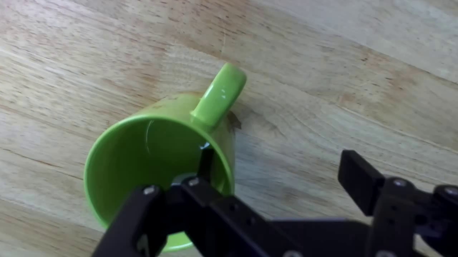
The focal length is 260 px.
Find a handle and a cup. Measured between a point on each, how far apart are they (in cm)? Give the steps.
Handle: pixel (220, 96), depth: about 15.0 cm
Cup: pixel (145, 152), depth: about 23.4 cm
Gap across the image: about 8.0 cm
Depth gap = 23.4 - 15.0 = 8.4 cm
Distance = sqrt(gap across the image^2 + depth gap^2) = sqrt(8.0^2 + 8.4^2) = 11.6 cm
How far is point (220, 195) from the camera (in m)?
0.105
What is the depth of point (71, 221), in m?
0.268
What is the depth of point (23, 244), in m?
0.277
